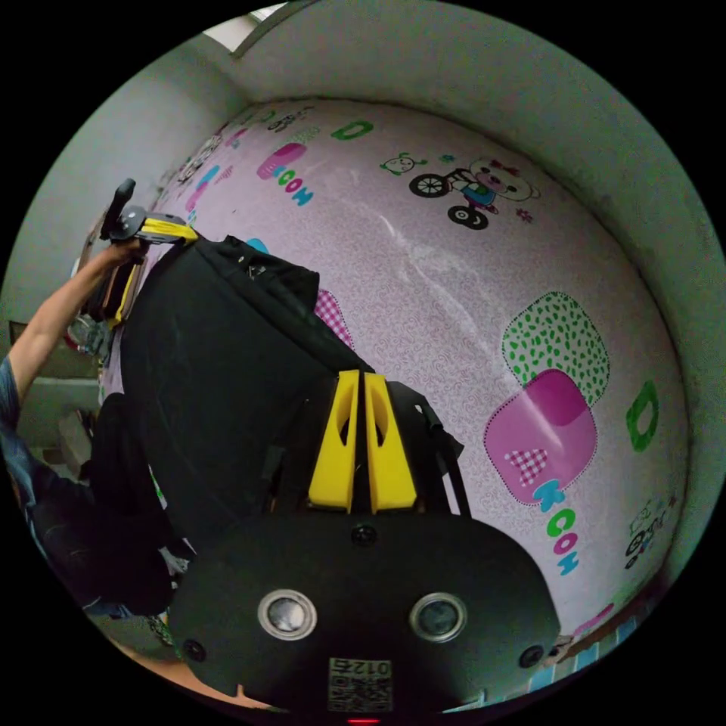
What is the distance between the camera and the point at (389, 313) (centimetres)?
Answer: 22.3
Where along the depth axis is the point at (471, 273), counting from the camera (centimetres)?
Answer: 19.9
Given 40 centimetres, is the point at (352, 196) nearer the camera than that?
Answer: yes
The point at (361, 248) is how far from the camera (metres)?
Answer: 0.237
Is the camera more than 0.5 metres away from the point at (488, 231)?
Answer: no
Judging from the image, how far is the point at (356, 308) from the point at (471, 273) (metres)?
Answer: 0.134
